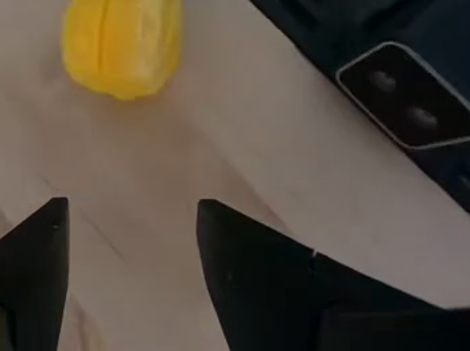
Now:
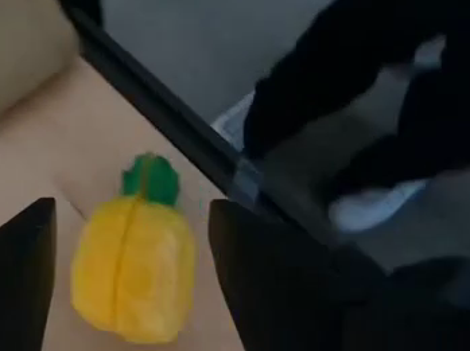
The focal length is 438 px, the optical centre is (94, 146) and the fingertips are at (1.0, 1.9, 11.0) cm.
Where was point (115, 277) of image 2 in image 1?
[100, 29]
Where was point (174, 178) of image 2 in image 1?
out of view
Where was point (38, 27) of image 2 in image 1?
out of view
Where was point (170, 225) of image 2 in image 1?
out of view
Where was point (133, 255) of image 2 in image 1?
[118, 7]
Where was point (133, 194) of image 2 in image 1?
out of view
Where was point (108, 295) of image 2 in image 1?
[94, 46]
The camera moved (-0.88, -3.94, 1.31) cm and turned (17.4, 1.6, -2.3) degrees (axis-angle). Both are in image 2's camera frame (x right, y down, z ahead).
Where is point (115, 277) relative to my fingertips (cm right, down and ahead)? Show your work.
In image 1: (100, 29)
Lens distortion: small
Without the rotation = (100, 29) rotated by (-17.4, -1.6, 2.3) degrees = (90, 165)
Parallax in y = 165 - 277 = -112 px
Pixels from centre = 165 - 146 = 19 px
Depth = (focal length * move down - pixels from centre * move ahead) / parallax = (438 * (-3.94) - 19 * 1.31) / (-112) = (-1725.72 - 24.89) / (-112) = -1750.61 / (-112) = 15.6 cm
Right of the camera = (x - centre x) * depth / focal length = (115 - 94) * 15.6 / 438 = 0.7 cm
Down from the camera = (y - centre y) * depth / focal length = (277 - 146) * 15.6 / 438 = 4.7 cm
From the fingertips = (right, down, depth) - fingertips = (0.7, 4.7, 15.6) - (1.0, 1.9, 11.0) = (-0.3, 2.8, 4.6) cm
Between the fingers? no
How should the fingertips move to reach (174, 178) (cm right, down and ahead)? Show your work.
In image 1: out of view, so can't triangulate
Estimated depth ≈ 18.8 cm
Right of the camera = (x - centre x) * depth / focal length = (174 - 94) * 18.8 / 438 = 3.4 cm
Down from the camera = (y - centre y) * depth / focal length = (178 - 146) * 18.8 / 438 = 1.4 cm
From the fingertips = (right, down, depth) - fingertips = (3.4, 1.4, 18.8) - (1.0, 1.9, 11.0) = (2.4, -0.5, 7.8) cm
Between the fingers? no
